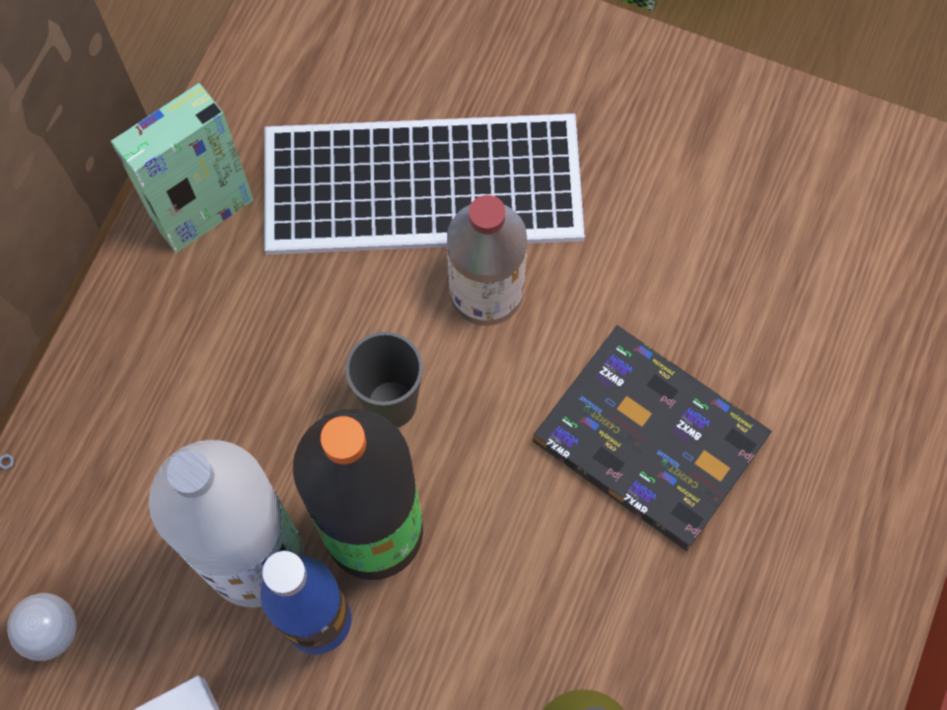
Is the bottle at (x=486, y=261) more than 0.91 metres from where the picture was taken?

Yes.

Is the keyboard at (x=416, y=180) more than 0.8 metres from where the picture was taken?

Yes.

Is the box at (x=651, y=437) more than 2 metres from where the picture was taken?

No.

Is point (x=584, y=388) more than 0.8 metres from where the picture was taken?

Yes.

